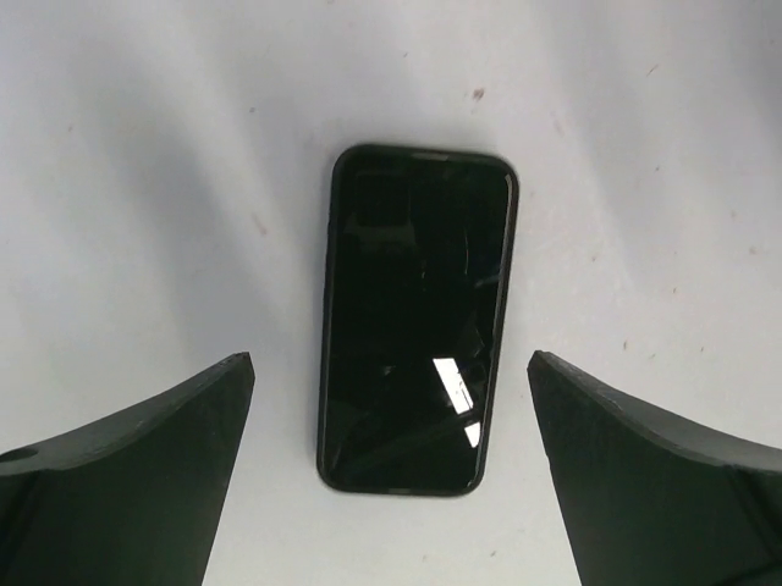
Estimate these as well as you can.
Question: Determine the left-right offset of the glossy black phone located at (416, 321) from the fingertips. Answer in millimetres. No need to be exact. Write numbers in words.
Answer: right: eleven millimetres

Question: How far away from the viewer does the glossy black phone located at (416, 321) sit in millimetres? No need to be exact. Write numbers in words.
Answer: two hundred three millimetres

